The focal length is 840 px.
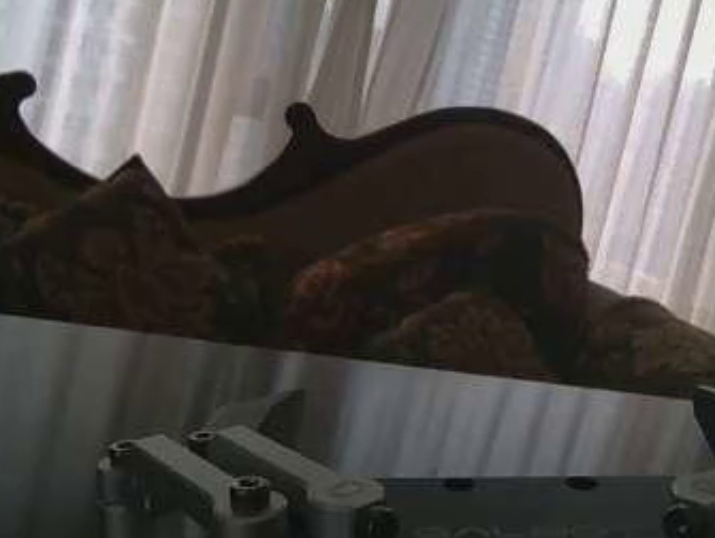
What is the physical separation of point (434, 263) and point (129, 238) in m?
0.602

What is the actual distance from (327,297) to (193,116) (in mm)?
933

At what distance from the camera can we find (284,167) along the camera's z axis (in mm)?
1857

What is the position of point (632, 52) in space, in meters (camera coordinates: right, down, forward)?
(0.946, -0.746, 2.769)

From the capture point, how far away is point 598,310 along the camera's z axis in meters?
1.845

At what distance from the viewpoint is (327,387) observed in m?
0.564

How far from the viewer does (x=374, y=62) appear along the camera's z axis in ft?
8.141

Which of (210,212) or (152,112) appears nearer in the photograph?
(210,212)

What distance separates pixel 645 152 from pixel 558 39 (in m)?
0.548

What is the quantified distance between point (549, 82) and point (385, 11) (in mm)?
617

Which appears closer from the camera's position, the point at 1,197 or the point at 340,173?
the point at 1,197

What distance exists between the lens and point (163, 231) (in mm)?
1483

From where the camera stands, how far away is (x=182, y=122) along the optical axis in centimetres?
234.0

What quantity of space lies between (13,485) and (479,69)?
2.411m

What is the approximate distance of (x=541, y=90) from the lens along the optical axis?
269.2 cm

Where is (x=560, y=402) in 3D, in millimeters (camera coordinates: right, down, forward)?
(160, 104, 656)

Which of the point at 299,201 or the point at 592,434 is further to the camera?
the point at 299,201

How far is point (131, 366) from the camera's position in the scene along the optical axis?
0.519 meters

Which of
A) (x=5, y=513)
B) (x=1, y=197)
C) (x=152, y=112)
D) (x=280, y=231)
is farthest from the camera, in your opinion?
(x=152, y=112)

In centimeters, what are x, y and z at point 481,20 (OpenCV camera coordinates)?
(38.7, -77.9, 256.4)

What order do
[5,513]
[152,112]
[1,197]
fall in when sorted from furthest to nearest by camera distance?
1. [152,112]
2. [1,197]
3. [5,513]

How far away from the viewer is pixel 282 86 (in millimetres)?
2403

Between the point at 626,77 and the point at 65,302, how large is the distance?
2.099 metres
